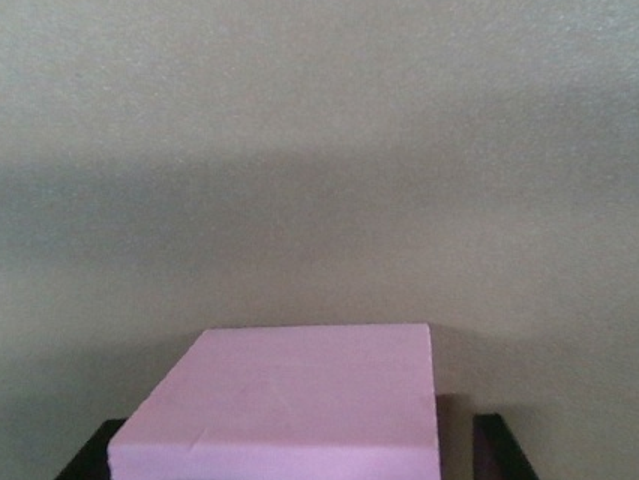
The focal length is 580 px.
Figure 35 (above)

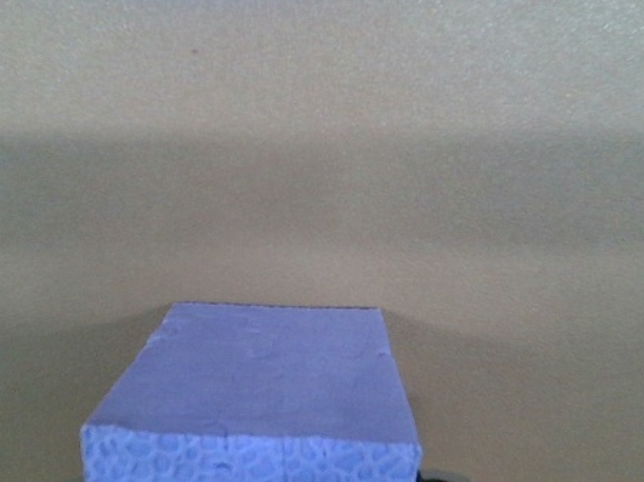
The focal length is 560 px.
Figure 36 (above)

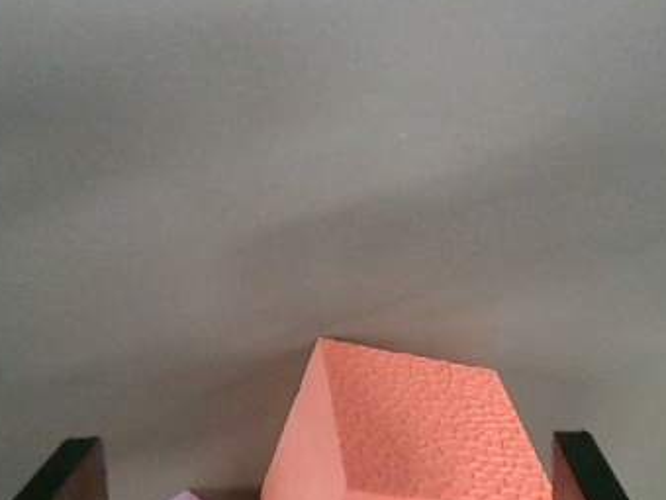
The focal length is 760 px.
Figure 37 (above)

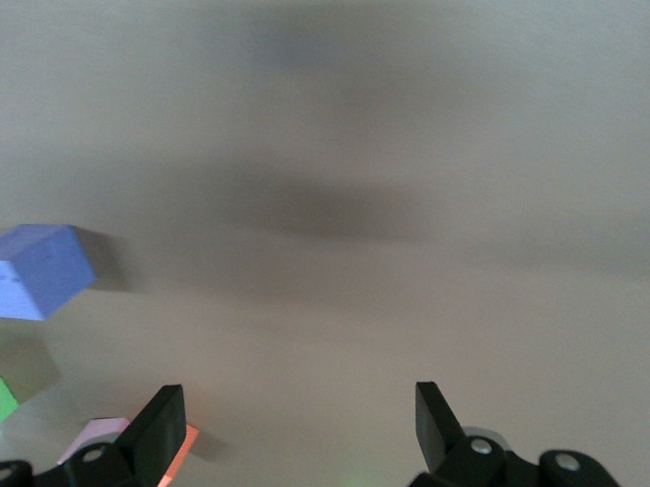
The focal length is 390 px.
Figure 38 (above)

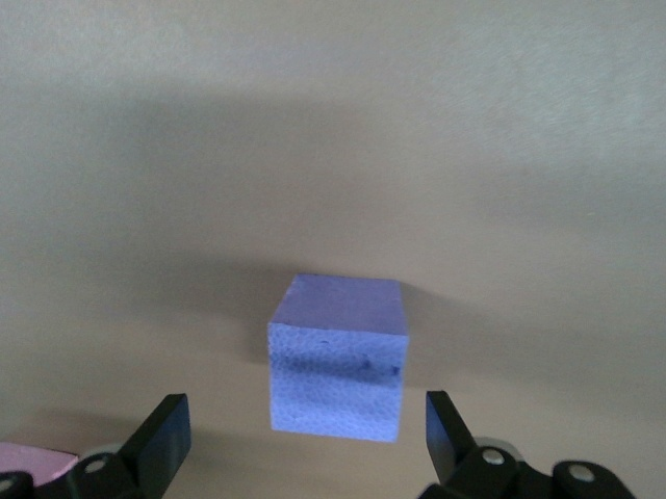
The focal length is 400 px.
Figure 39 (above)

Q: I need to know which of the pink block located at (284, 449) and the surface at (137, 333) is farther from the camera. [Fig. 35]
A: surface at (137, 333)
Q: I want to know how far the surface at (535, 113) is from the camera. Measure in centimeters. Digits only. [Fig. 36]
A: 14.6
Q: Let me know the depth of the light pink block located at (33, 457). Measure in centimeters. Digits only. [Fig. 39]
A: 29.0
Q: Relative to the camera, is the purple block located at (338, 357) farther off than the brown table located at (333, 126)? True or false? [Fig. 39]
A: False
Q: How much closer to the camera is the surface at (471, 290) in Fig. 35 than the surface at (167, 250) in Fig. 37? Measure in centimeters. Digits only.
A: 5.6
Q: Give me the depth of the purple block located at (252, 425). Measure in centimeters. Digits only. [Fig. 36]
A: 9.8
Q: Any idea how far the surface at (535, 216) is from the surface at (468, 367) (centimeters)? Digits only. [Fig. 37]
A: 5.2
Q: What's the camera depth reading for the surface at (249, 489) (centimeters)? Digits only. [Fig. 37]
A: 24.9
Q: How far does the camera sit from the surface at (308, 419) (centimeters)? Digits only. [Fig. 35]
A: 11.4
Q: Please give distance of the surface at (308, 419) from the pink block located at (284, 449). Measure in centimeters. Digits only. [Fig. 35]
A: 1.0
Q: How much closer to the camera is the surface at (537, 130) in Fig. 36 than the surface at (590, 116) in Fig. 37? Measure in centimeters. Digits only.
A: 5.5
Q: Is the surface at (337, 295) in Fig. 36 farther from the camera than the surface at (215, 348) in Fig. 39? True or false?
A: False
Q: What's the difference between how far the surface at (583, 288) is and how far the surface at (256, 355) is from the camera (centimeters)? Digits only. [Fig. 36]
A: 3.6
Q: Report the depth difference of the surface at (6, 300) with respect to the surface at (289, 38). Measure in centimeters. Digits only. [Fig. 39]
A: 6.4
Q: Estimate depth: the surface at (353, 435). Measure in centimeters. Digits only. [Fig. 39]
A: 18.2
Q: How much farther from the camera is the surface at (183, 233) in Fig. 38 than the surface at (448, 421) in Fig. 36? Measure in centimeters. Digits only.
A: 15.8
